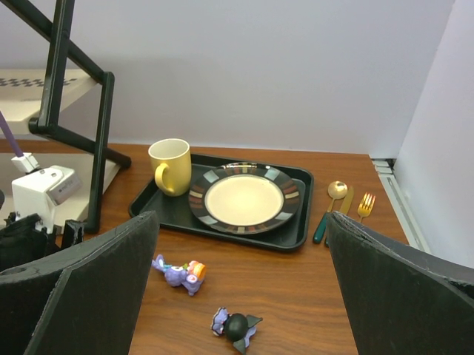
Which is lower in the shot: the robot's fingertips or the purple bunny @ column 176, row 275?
the purple bunny @ column 176, row 275
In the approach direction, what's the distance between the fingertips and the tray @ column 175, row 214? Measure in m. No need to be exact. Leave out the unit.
0.24
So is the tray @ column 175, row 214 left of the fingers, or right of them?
left
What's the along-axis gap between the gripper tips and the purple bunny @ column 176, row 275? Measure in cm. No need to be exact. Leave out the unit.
9
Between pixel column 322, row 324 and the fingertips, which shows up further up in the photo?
the fingertips
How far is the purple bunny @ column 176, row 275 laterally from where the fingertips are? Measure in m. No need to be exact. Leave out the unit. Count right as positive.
-0.10
